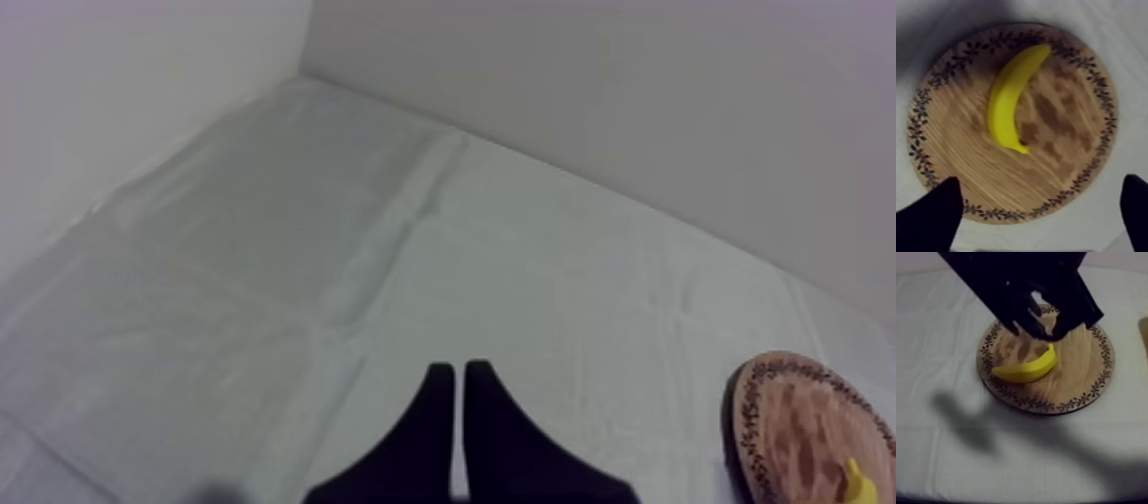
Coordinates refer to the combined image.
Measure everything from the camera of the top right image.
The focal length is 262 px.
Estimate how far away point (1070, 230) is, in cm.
48.3
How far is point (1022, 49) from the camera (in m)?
0.301
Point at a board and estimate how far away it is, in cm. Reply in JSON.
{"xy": [1071, 134], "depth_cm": 38.1}
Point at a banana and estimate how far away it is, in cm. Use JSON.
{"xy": [1011, 96], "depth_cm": 28.9}
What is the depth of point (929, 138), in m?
0.299
